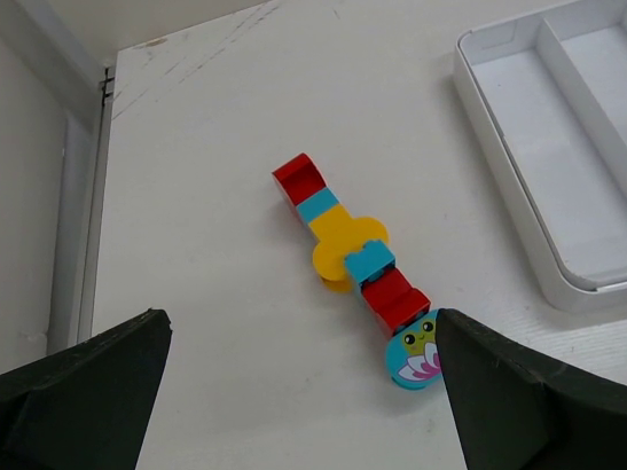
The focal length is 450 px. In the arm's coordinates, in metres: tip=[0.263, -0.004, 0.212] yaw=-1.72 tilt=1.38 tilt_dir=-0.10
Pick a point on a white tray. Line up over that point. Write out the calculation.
White tray: at (569, 88)
Spot straight below the gripper: (372, 420)
Offset right in the picture ≈ 0.192 m
Offset up in the picture ≈ 0.265 m
Picture right, in the arm's axes = (cos(yaw), sin(yaw)) = (cos(-1.72), sin(-1.72)) = (-0.149, -0.989)
Picture up, in the arm's axes = (-sin(yaw), cos(yaw)) = (0.989, -0.149)
Move = offset right * picture right + offset up * picture up = 0.192 * (-0.149, -0.989) + 0.265 * (0.989, -0.149) = (0.233, -0.229) m
New position = tip + move = (0.263, -0.004) + (0.233, -0.229) = (0.496, -0.233) m
Length of the move = sqrt(0.233^2 + (-0.229)^2) = 0.327 m
Already lined up (within 0.02 m)? 0.327 >= 0.02, so no
